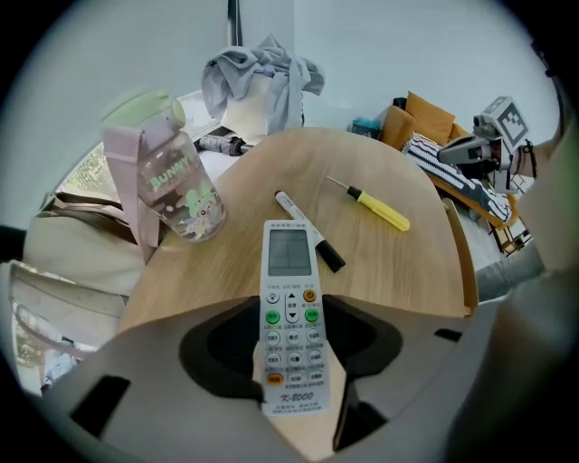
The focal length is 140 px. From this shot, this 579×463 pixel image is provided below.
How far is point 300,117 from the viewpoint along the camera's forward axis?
1.233 feet

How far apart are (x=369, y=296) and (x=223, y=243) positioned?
195mm

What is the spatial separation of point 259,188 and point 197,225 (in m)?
0.123

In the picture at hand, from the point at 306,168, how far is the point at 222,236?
0.669 ft

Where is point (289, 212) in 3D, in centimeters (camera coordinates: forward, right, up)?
(18.6, -0.1, 2.7)

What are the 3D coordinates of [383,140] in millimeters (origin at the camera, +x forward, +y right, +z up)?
(1009, 880, 868)

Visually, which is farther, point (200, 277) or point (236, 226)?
point (236, 226)

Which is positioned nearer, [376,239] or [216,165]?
[376,239]

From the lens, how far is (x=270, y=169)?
261 mm

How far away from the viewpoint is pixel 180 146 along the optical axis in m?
0.090

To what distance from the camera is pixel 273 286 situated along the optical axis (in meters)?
0.094

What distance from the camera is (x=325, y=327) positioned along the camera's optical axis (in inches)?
3.13

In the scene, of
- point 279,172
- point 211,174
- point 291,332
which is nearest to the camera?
point 291,332

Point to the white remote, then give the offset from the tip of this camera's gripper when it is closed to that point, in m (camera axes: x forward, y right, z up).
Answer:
(292,307), offset (-0.023, -0.006, 0.001)

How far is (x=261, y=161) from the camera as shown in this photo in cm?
28.0

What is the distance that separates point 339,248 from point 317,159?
216 mm

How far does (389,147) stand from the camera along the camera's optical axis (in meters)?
0.353

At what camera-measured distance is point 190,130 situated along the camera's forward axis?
47.0cm
